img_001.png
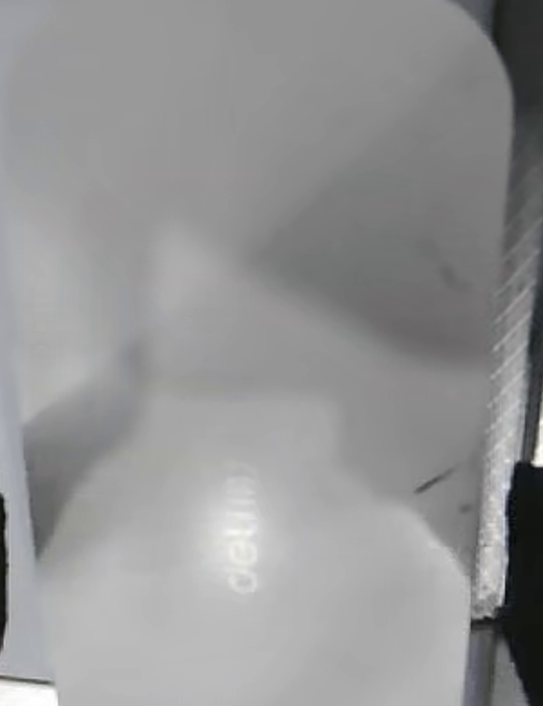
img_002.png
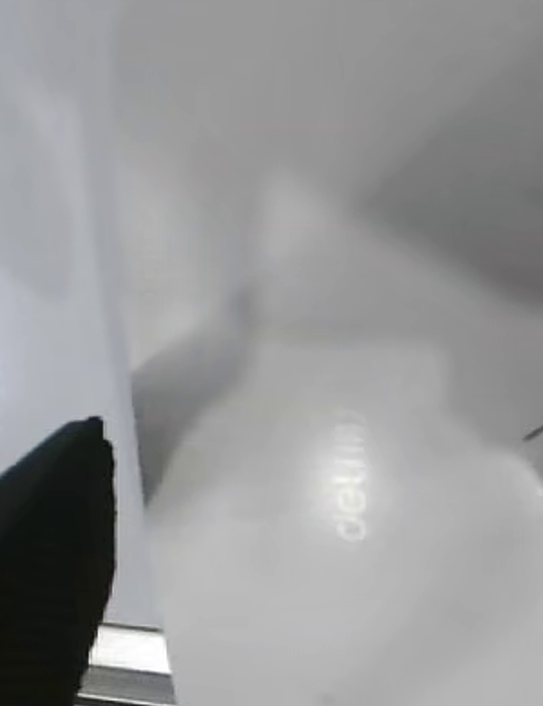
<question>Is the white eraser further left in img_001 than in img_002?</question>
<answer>yes</answer>
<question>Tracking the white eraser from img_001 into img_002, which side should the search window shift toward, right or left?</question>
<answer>right</answer>
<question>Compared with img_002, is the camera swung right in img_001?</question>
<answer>yes</answer>
